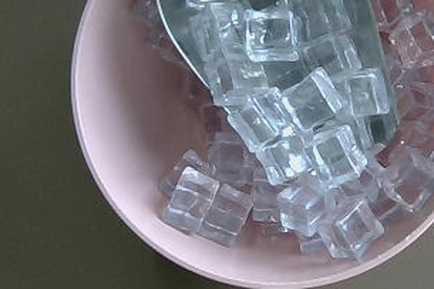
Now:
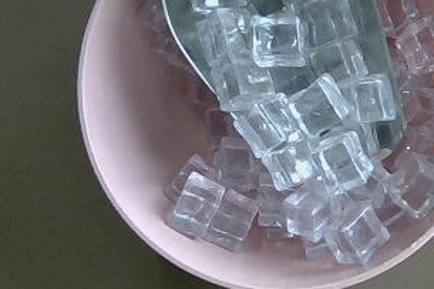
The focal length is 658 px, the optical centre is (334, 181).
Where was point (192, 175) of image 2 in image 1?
[187, 171]
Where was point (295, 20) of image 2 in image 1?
[288, 15]
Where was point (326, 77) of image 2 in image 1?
[320, 71]
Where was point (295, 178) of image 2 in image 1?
[289, 172]
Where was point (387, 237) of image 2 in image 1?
[381, 230]
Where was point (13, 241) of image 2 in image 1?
[8, 238]
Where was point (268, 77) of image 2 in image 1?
[261, 72]
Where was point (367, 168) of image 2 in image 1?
[361, 162]
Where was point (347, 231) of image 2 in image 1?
[341, 225]
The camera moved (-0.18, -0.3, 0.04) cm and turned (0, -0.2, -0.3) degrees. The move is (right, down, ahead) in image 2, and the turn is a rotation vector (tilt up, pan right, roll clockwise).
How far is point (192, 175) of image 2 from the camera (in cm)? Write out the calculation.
In image 1: (187, 171)
Lens distortion: small
Corrected for the turn = (187, 171) rotated by (0, 0.2, 0.3) degrees = (189, 170)
Shift in y = 170 - 175 = -5 px, too small to triangulate
Depth by eye: about 34.0 cm
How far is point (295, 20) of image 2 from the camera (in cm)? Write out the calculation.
In image 1: (288, 15)
Lens distortion: small
Corrected for the turn = (288, 15) rotated by (0, 0.2, 0.3) degrees = (291, 15)
Shift in y = 15 - 20 = -5 px, too small to triangulate
Depth by eye: about 30.9 cm
